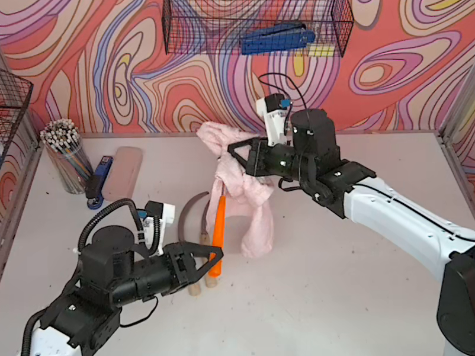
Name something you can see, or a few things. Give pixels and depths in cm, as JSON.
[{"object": "blue stapler", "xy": [104, 162], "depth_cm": 111.6}, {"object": "cup of pencils", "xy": [61, 139], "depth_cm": 96.6}, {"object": "blue tool in basket", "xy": [288, 37], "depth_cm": 92.7}, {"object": "yellow item in basket", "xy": [316, 50], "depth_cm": 85.7}]
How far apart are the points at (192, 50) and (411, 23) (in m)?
0.523
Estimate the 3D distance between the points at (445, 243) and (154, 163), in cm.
79.1
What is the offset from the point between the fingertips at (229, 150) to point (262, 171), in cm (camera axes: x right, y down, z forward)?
5.6, 4.2, -7.9
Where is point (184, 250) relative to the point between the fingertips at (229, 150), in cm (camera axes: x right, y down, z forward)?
-7.3, 16.5, -17.7
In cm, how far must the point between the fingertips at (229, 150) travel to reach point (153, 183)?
33.9
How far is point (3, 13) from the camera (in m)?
0.982
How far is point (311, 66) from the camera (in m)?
1.112
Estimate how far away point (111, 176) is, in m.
1.104
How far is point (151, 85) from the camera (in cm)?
114.5
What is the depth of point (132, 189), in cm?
109.5
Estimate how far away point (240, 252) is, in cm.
88.7
